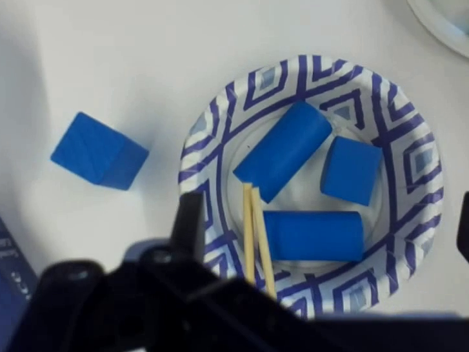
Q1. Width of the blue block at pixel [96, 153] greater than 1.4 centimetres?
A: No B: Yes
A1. B

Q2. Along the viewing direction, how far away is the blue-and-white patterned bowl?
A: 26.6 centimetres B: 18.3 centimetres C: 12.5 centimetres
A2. A

